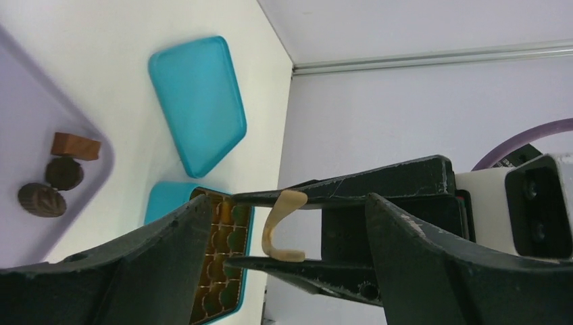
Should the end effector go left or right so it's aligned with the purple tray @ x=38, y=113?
left
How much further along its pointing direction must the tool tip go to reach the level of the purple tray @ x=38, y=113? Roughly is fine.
11cm
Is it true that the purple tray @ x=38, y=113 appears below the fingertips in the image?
no
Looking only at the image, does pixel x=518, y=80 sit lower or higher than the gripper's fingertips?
higher
